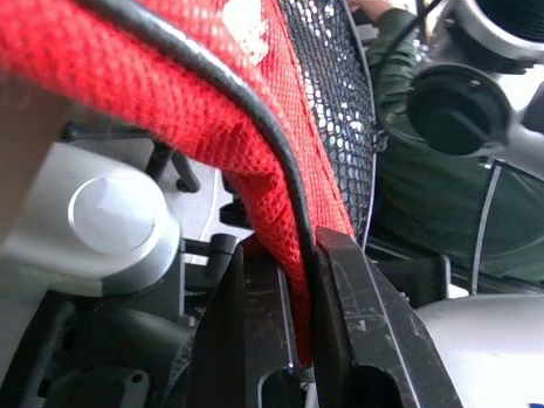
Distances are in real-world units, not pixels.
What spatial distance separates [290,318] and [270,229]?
0.58 inches

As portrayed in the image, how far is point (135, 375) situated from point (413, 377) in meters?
0.263

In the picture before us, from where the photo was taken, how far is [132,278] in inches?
13.04

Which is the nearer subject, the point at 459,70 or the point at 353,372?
the point at 353,372

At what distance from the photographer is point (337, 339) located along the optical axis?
0.219ft

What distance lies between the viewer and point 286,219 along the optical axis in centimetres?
7.5

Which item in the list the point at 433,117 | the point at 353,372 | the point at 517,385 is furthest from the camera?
the point at 433,117

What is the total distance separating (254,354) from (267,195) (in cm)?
2.4

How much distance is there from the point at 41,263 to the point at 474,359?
0.276 m

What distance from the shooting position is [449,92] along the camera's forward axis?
26.3 cm

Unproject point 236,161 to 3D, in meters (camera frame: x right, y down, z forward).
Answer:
(-0.005, -0.006, 0.067)

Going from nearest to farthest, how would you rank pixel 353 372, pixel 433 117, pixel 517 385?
pixel 353 372
pixel 517 385
pixel 433 117

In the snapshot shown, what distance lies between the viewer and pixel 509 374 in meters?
0.207

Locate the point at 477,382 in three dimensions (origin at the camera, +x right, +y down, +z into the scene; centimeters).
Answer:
(8.9, 7.8, 20.7)

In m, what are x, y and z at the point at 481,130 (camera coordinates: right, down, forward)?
(0.118, -0.042, 0.266)

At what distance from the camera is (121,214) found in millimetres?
324

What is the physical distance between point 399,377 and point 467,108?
0.233 metres

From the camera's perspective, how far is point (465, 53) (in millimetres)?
257

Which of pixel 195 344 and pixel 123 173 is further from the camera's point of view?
pixel 123 173

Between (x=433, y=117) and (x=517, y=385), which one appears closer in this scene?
(x=517, y=385)

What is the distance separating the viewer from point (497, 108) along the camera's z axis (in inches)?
10.16

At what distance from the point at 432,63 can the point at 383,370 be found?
24.6 centimetres

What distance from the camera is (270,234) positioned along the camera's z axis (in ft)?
0.248
